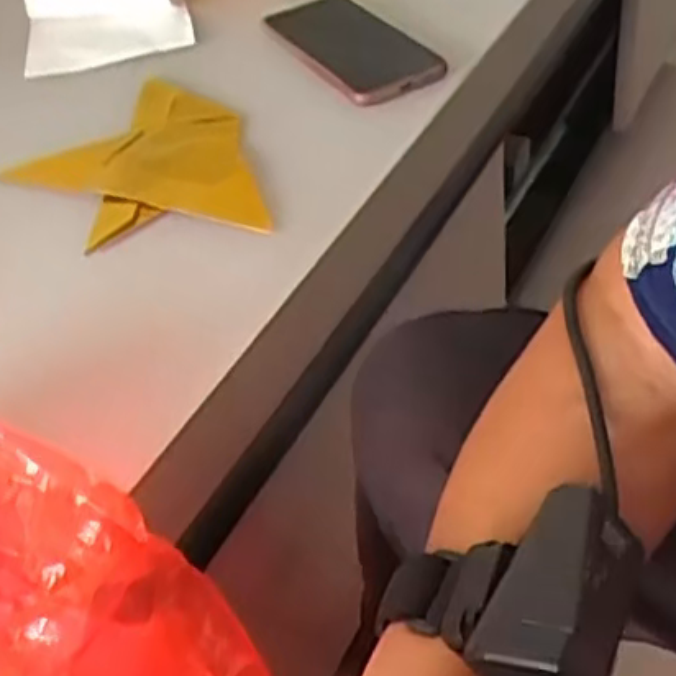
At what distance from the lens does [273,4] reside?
0.858 m

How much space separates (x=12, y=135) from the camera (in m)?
0.704

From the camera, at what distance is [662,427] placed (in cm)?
32.6

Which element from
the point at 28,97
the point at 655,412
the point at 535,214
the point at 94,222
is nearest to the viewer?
the point at 655,412

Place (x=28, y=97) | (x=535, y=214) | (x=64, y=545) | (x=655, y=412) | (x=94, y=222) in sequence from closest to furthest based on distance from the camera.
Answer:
(x=655, y=412)
(x=64, y=545)
(x=94, y=222)
(x=28, y=97)
(x=535, y=214)

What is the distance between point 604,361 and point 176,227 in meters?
0.302

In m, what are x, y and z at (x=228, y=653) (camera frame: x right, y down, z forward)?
(-0.050, 0.144, 0.430)

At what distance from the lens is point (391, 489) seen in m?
0.405

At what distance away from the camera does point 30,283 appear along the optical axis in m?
0.587

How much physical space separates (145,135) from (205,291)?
0.160 m

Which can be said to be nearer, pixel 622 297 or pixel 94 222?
pixel 622 297

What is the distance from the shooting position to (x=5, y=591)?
1.377 ft

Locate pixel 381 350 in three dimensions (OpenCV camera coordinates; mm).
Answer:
(20, 6, 432)

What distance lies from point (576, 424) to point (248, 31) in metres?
0.509

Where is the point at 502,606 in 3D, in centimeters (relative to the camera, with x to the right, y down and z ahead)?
(4.6, 7.4, 26.0)

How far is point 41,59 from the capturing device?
0.764 metres

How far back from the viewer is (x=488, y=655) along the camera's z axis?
0.248 m

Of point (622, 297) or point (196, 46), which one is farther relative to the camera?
point (196, 46)

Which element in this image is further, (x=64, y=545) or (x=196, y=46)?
(x=196, y=46)

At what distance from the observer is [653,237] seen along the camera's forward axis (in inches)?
12.77

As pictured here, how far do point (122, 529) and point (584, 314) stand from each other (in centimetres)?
21.1

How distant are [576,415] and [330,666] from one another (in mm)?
561

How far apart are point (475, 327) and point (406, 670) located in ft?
0.582
